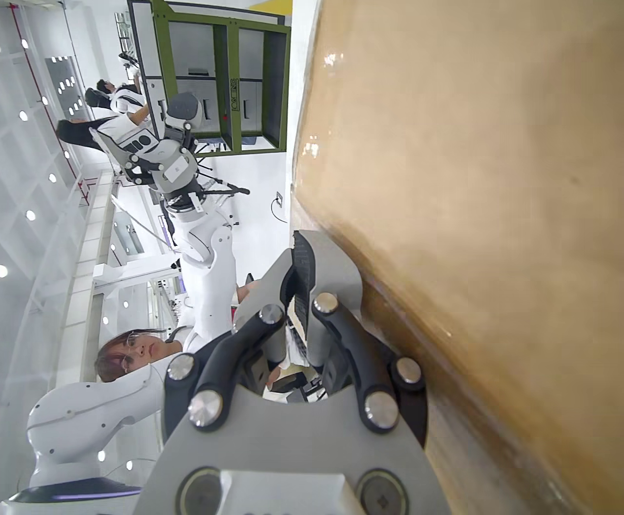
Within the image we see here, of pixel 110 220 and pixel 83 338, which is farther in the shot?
pixel 110 220

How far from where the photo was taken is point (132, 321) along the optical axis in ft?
15.25

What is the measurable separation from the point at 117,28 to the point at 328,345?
6745 millimetres

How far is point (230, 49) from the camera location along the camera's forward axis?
3.547 ft

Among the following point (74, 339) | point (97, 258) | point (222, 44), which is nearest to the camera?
point (222, 44)

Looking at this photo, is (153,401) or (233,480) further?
(153,401)

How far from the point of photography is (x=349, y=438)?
53 mm

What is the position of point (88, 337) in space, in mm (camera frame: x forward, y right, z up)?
(4040, -3834, -1572)

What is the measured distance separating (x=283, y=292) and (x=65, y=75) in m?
7.12

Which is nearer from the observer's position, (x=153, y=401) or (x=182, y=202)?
(x=182, y=202)

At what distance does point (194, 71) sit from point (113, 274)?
522.0 cm

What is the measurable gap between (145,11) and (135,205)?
507.4cm

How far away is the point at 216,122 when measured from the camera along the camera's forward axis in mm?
1502

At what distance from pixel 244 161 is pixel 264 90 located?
1.35 metres

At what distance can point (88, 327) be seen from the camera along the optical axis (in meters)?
4.12

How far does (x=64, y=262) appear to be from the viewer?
172.92 inches

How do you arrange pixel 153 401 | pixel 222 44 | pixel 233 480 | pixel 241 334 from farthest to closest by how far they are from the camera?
pixel 222 44, pixel 153 401, pixel 241 334, pixel 233 480

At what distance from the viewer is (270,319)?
8.2cm

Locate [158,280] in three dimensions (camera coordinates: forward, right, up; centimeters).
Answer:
(519.1, -319.9, -67.7)

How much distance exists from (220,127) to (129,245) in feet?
17.07

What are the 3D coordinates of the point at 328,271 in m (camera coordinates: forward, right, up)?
(0.097, 0.011, -0.009)

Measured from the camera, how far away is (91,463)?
0.32 metres

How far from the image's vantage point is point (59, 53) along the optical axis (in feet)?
12.83
